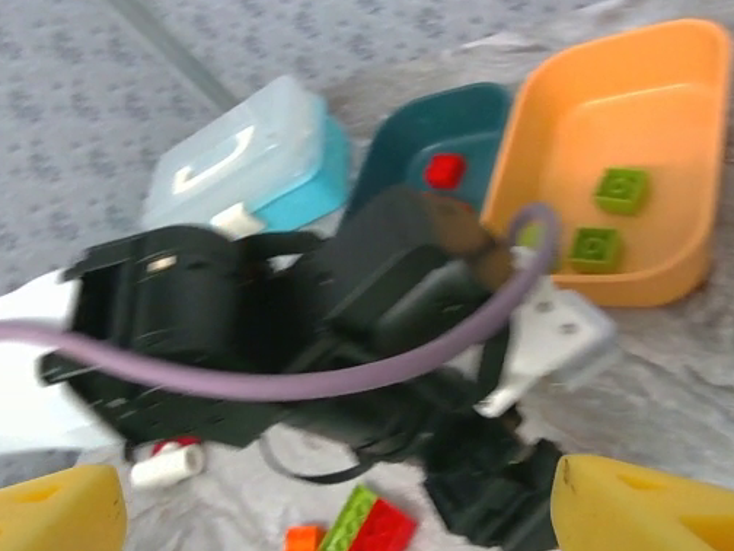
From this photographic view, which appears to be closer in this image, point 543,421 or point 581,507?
point 581,507

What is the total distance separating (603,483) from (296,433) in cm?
51.0

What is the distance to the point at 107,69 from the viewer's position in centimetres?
85.5

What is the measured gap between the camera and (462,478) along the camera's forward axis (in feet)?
0.955

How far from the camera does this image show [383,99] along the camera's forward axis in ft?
2.569

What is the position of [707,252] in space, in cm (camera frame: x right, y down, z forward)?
(22.6, -1.5, 39.0)

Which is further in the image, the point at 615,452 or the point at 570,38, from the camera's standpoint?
the point at 570,38

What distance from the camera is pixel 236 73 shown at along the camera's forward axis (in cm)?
96.6

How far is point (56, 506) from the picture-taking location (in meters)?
0.072

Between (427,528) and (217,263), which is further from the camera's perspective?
(427,528)

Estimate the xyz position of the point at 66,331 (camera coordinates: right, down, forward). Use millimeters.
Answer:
(-110, 21, 201)

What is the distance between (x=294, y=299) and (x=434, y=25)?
62.8 cm

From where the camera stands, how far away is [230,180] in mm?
669

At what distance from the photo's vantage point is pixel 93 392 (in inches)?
7.86

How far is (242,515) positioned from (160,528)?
0.402 feet

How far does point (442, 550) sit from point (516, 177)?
1.022 ft

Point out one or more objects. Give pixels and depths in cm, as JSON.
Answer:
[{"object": "small white cylinder", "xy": [169, 464], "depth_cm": 59.9}]

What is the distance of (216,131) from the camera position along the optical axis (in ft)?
2.420
